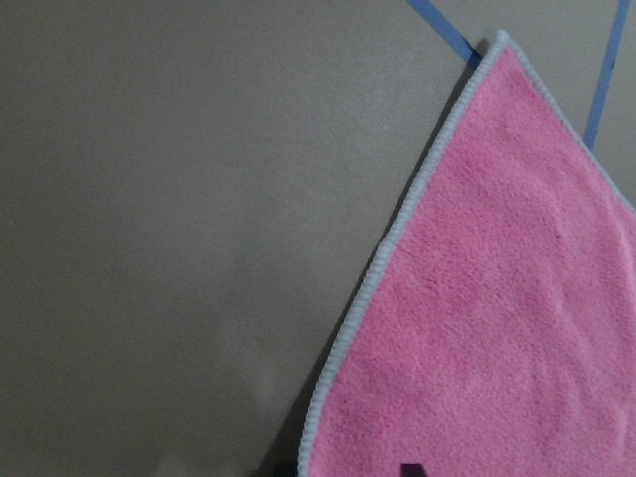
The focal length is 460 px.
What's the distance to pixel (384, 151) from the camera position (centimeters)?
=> About 19.0 cm.
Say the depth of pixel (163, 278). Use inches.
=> About 5.6 in.
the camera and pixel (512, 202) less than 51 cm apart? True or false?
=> True.
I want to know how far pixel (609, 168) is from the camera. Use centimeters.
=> About 27.1 cm.
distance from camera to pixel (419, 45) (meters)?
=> About 0.204 m.
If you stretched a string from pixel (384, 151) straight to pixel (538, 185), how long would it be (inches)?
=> About 3.6 in.
